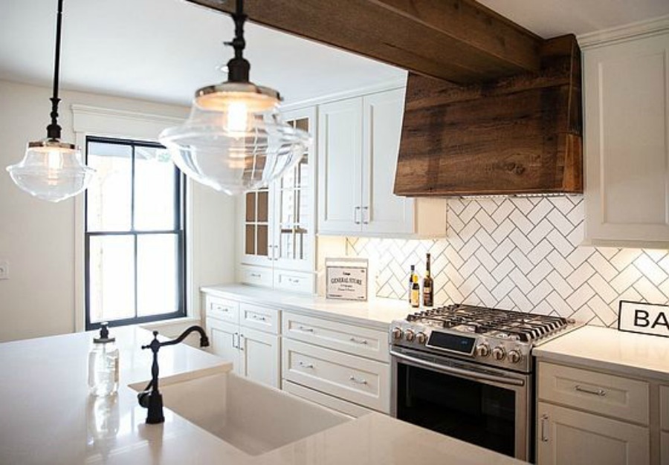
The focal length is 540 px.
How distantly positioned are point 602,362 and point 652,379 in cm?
19

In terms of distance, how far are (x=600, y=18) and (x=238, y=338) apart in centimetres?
319

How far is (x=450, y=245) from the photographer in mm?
3594

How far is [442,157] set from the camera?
3.06 m

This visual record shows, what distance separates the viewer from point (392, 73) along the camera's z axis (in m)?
3.36

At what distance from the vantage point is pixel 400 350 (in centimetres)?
295

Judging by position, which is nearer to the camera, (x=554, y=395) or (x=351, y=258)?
(x=554, y=395)

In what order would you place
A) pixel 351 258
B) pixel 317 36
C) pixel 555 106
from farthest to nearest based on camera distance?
1. pixel 351 258
2. pixel 555 106
3. pixel 317 36

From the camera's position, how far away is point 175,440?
1529mm

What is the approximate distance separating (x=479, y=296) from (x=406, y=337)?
77 cm

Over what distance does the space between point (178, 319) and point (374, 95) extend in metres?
2.44

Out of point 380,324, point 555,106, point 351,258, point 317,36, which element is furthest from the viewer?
point 351,258

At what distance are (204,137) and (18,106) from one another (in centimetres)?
317

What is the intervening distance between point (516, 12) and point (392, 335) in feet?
5.70

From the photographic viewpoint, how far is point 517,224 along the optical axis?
3.24m

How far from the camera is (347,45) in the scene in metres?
2.23

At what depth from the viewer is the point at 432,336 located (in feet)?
9.14

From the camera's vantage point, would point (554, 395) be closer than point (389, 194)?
Yes

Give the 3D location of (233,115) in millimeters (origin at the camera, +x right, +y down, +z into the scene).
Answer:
(-218, -252, 1160)

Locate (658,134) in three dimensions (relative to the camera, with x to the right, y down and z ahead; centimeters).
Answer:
(149, -45, 248)

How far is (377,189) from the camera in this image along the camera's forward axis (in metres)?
3.61

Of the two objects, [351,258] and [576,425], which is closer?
[576,425]

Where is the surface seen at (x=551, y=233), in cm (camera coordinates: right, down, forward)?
(125, 1, 310)
